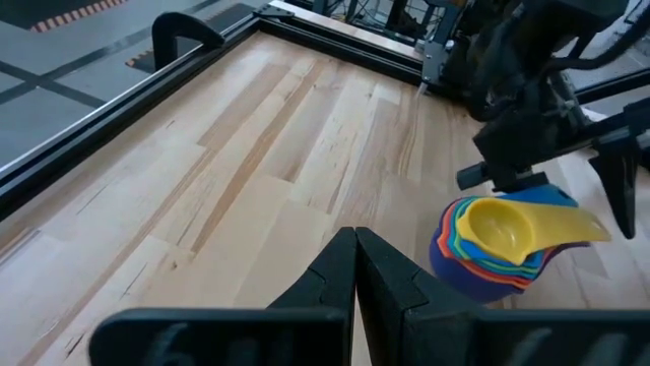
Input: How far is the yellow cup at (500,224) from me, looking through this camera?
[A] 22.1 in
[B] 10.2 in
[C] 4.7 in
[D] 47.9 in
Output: [B]
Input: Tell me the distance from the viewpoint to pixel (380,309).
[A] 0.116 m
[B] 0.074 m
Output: [B]
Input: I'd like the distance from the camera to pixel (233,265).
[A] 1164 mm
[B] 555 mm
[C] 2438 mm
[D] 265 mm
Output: [D]
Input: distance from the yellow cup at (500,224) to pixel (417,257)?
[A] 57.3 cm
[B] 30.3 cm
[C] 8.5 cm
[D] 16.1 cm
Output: [C]
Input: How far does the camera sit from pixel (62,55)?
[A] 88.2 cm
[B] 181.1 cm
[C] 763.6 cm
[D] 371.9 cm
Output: [B]
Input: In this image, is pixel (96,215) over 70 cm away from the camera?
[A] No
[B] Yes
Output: [A]
